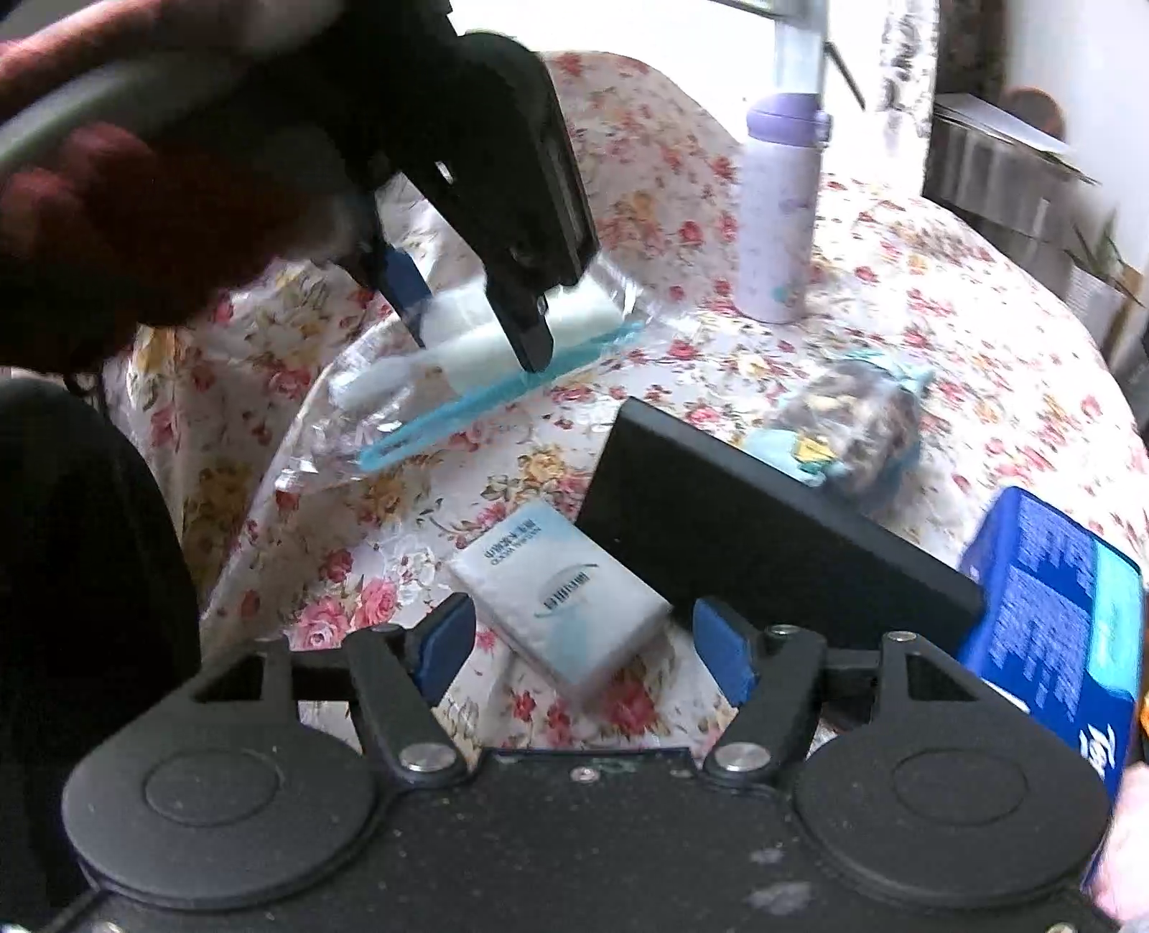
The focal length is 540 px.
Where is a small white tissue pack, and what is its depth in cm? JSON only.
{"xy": [568, 611], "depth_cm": 18.7}
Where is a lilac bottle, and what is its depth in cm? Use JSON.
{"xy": [780, 216], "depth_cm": 33.5}
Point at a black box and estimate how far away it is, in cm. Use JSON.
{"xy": [755, 532], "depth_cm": 18.8}
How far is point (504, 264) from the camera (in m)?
0.147
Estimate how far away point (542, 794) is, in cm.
5.1
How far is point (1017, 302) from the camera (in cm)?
43.4
